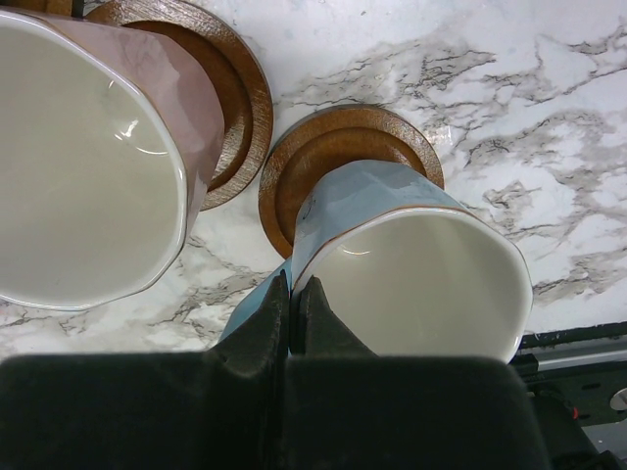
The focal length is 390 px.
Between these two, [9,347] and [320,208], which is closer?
[320,208]

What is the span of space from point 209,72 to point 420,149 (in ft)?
0.392

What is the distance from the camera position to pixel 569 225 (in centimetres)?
25.7

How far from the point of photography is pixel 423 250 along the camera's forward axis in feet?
0.649

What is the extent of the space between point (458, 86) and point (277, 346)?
18.7 cm

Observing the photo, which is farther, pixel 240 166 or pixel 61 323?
pixel 61 323

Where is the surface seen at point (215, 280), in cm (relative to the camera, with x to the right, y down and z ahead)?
(-6.9, 3.0, 26.2)

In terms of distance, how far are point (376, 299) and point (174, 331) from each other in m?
0.160

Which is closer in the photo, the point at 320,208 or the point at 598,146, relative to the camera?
the point at 320,208

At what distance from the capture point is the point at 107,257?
12.1 cm

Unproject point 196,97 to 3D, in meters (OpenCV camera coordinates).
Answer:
(-0.043, -0.050, 0.137)

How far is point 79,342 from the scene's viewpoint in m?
0.281

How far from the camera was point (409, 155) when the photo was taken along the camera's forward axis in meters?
0.217

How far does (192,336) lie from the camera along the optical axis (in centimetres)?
28.4

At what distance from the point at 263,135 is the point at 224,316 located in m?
0.137

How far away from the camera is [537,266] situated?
0.893 feet

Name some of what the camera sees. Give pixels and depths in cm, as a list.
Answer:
- light blue cup (411, 255): 20.5 cm

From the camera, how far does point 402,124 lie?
21.0 centimetres
